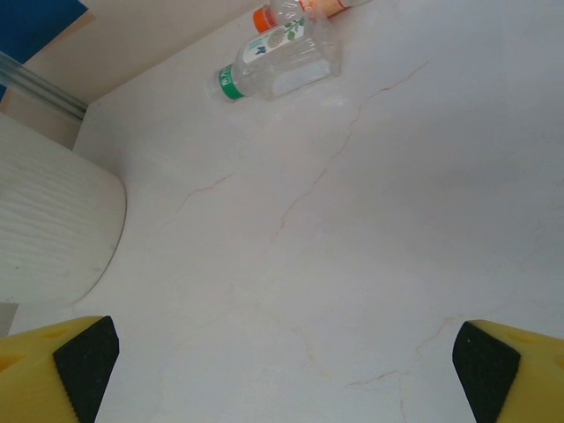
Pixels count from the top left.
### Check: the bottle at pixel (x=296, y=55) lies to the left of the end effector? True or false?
false

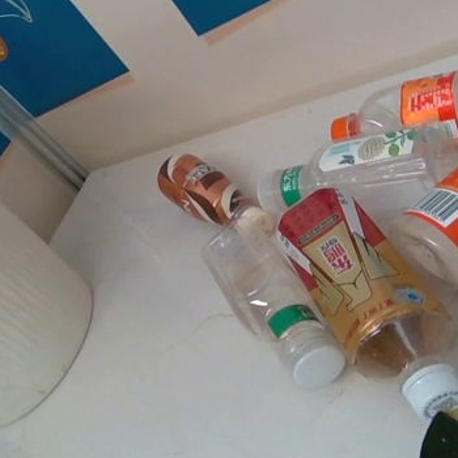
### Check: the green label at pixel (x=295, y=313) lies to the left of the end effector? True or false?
false

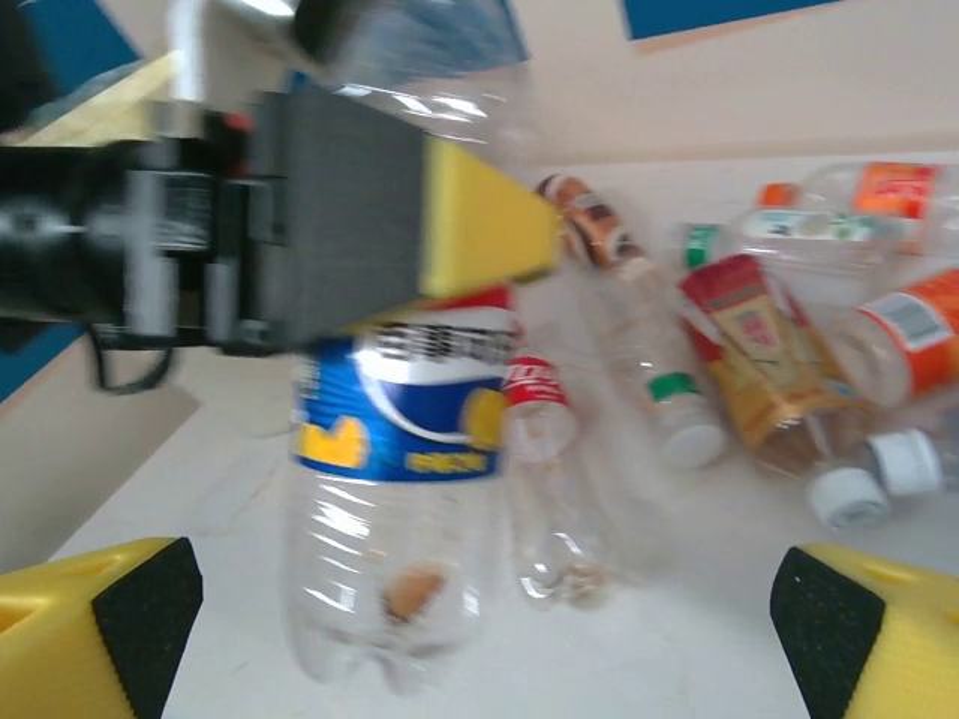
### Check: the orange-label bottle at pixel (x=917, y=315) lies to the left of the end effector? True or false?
false

